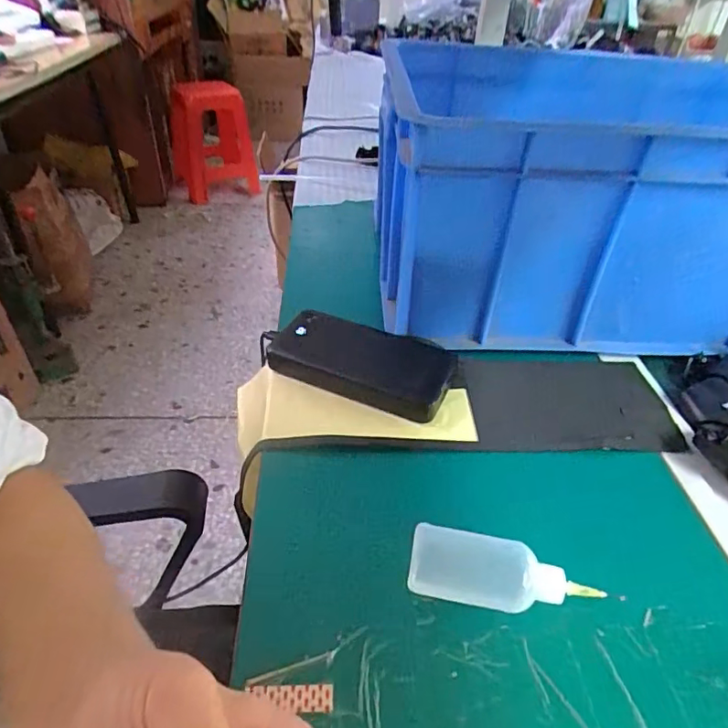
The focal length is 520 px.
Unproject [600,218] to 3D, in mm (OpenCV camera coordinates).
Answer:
(190, -117, 419)

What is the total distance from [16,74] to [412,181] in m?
1.801

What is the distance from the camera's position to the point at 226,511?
122.7cm

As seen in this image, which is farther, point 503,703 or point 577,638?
point 577,638

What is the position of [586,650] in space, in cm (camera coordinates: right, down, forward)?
(12.1, 15.5, 28.3)

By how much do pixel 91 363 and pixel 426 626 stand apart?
1.690 m

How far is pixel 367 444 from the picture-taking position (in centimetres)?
39.1

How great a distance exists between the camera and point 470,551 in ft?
0.973

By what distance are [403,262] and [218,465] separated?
1003 mm

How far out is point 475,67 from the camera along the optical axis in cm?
65.4

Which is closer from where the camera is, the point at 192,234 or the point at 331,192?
the point at 331,192

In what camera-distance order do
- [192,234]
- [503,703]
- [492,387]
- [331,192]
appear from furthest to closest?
[192,234], [331,192], [492,387], [503,703]

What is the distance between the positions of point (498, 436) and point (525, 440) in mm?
20

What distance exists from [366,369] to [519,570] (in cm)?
20.0

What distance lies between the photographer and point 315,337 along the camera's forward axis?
0.467 m

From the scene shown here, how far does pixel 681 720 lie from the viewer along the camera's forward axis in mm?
259

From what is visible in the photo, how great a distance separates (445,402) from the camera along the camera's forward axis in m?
0.434

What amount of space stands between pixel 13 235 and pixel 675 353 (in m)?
1.750

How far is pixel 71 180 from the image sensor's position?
2403mm

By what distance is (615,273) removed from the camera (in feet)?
1.485

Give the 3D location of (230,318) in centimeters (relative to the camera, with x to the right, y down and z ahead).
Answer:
(-49.1, -16.7, 192.7)

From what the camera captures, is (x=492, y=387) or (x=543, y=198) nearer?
(x=543, y=198)

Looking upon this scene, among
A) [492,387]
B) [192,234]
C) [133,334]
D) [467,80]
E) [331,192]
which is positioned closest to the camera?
[492,387]
